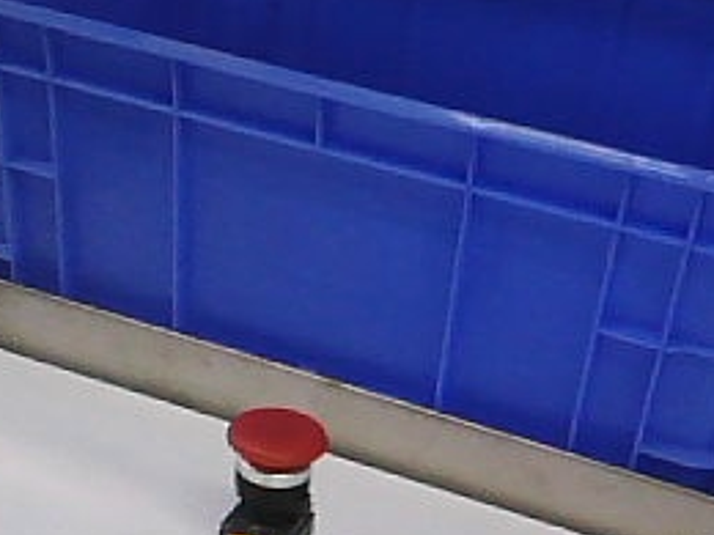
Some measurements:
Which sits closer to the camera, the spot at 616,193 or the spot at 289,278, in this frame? The spot at 616,193.
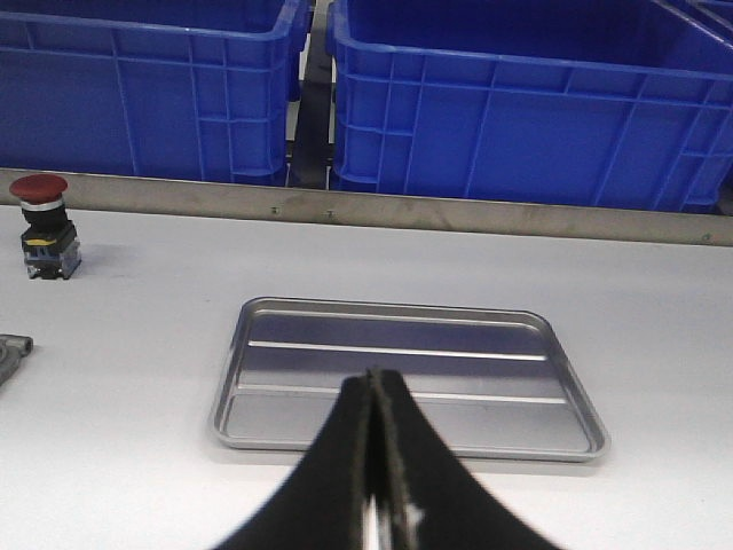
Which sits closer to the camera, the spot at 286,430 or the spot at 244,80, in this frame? The spot at 286,430.
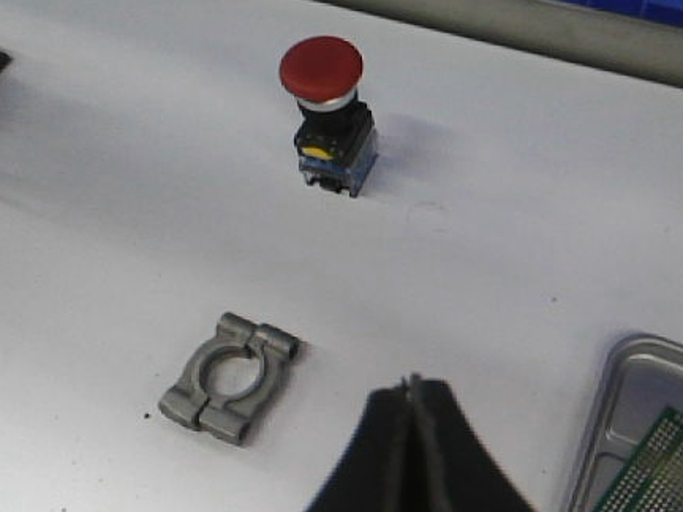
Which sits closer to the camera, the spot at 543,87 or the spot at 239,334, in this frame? The spot at 239,334.
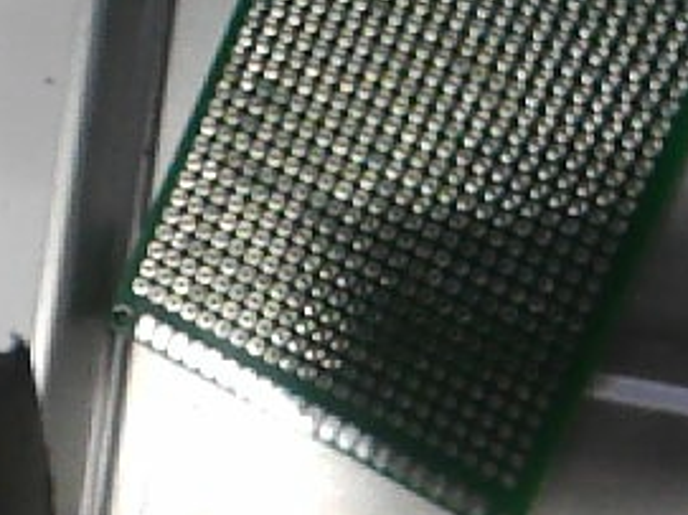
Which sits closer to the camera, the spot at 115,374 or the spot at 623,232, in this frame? The spot at 623,232.
